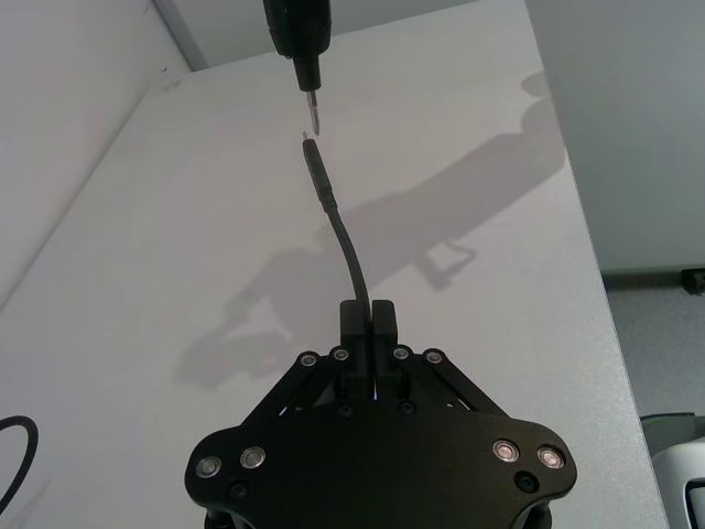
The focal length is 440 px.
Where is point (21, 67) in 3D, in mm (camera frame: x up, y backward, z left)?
(248, -536, 412)

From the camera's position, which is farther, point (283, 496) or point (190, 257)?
point (190, 257)

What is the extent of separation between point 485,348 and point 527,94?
1.025ft

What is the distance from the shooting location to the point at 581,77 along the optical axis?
2.799 feet

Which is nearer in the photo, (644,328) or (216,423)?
(216,423)

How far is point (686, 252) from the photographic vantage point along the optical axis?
1099 millimetres

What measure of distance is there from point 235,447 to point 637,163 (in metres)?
1.114

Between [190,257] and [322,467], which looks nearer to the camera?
[322,467]

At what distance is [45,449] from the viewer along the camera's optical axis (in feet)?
1.043

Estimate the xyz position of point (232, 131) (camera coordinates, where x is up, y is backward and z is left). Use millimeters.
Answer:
(192, -616, 169)

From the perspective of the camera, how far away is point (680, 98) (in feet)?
2.751

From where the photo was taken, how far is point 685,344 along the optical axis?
1100 millimetres

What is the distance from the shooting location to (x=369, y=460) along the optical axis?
101 millimetres

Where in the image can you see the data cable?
(344, 237)

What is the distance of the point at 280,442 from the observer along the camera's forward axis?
0.105 metres

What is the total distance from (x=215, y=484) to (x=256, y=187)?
0.445 m

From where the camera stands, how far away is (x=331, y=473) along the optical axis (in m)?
0.098

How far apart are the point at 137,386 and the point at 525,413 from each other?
0.946 ft
